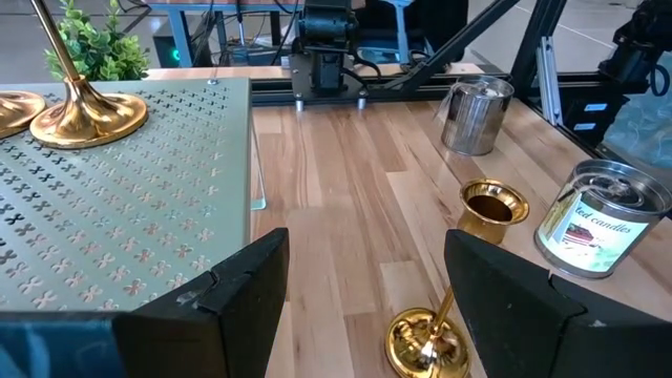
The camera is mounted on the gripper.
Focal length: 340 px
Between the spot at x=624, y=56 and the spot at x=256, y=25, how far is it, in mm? Roughly 2945 millimeters
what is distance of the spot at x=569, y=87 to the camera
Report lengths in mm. Roughly 652 millimeters
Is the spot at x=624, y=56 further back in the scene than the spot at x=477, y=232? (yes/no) Yes
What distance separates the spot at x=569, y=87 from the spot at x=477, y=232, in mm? Roughly 651 millimeters
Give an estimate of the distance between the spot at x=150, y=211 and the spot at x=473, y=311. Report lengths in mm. Roughly 150 millimeters
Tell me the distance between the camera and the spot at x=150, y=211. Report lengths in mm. Roughly 166 millimeters
